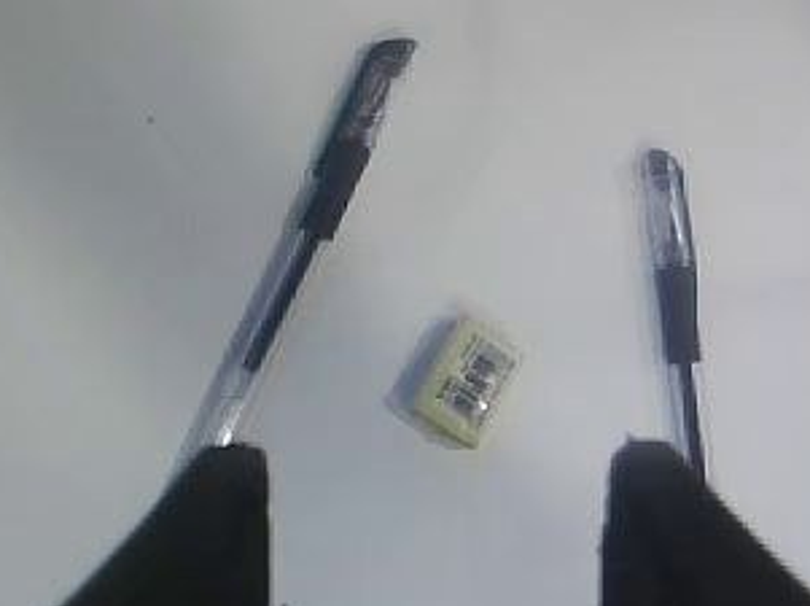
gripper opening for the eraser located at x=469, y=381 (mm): 23
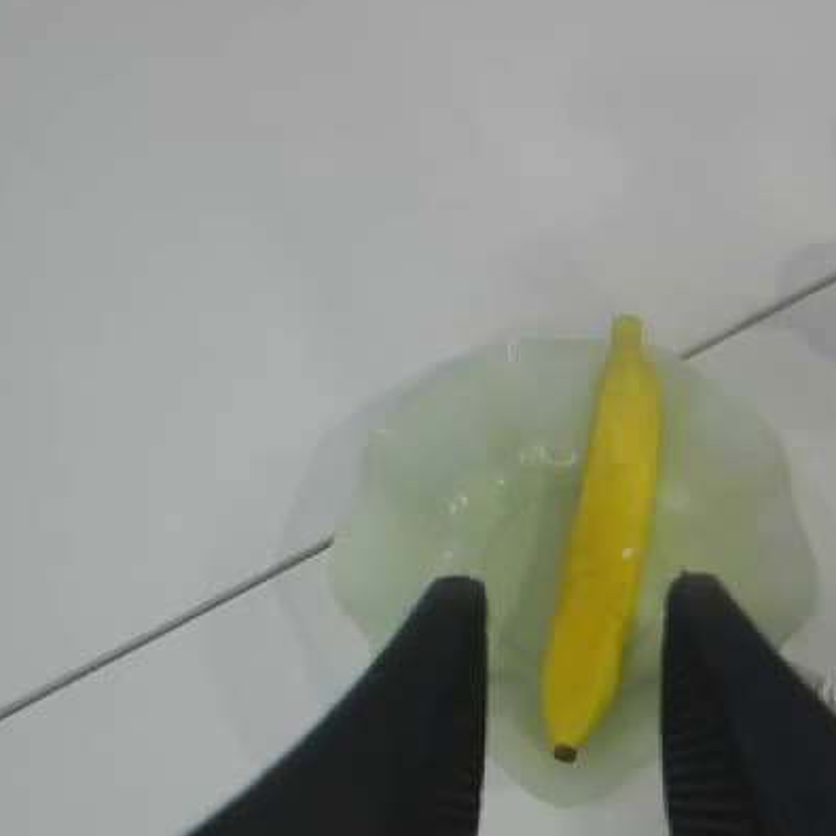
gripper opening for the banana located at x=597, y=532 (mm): 39
